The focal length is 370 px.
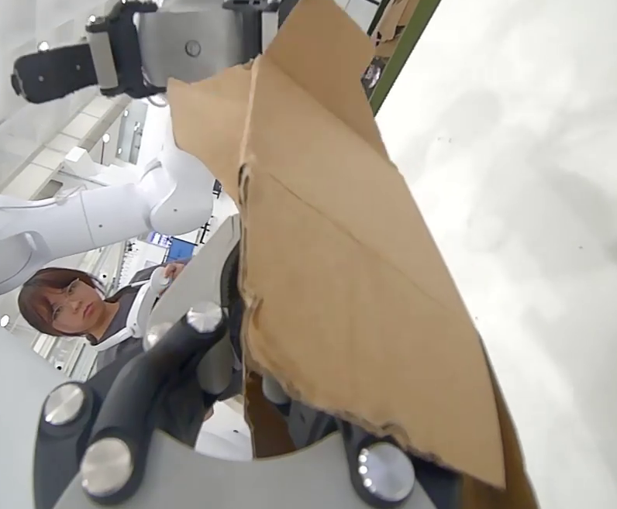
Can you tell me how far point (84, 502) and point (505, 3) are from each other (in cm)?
49.7

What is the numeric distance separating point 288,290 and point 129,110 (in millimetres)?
7270

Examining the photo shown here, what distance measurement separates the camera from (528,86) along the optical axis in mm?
328

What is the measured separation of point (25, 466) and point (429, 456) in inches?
16.26

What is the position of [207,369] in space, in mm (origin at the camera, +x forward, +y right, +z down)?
(81, -22, 25)

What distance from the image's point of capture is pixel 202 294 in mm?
90

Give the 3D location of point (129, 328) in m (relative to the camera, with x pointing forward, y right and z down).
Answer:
(0.909, -0.460, 0.192)

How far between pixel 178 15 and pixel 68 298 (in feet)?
3.110

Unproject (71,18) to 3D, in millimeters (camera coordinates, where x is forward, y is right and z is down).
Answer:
(4956, -3754, -3730)

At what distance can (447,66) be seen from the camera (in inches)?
17.57

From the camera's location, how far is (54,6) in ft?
14.856

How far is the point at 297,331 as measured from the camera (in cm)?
7.0

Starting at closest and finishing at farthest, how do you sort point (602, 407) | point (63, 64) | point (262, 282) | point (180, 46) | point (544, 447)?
point (262, 282), point (63, 64), point (180, 46), point (602, 407), point (544, 447)

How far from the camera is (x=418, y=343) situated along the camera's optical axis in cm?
8.5

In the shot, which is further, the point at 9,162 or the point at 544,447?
the point at 9,162

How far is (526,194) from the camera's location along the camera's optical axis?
0.312 m

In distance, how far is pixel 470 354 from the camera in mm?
93

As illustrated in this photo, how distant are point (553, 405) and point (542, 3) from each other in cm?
33.7

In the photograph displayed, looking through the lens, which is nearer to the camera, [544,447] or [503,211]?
[544,447]

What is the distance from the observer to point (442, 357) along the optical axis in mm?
87

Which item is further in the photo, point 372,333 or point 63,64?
point 63,64

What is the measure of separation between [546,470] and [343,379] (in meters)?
0.258

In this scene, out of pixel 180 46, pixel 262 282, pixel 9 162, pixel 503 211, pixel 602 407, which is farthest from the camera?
pixel 9 162
